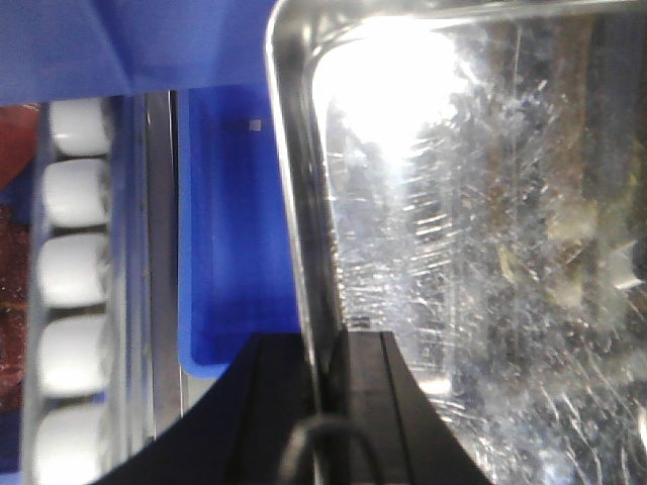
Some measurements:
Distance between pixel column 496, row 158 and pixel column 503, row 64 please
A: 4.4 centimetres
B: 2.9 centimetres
B: 2.9 centimetres
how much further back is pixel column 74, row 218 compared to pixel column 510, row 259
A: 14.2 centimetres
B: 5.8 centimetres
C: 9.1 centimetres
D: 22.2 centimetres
C: 9.1 centimetres
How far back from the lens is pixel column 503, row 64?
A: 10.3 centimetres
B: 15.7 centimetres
B: 15.7 centimetres
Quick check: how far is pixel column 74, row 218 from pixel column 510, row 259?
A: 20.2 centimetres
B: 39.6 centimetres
A: 20.2 centimetres
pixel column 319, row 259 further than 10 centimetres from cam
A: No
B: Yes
B: Yes
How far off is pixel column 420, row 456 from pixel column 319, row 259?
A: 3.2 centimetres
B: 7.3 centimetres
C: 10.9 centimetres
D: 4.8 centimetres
B: 7.3 centimetres
